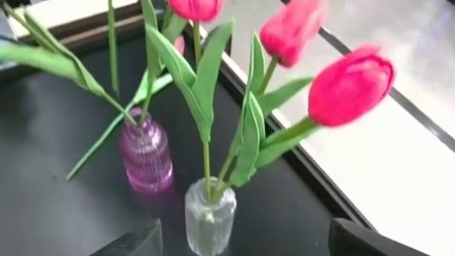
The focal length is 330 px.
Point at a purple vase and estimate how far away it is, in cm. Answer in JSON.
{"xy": [143, 136], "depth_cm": 38.8}
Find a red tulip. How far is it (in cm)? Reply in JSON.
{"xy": [352, 84], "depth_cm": 15.2}
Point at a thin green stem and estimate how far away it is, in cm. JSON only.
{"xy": [271, 68], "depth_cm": 21.9}
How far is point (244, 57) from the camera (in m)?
1.912
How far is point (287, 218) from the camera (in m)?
0.466
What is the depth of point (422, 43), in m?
2.110
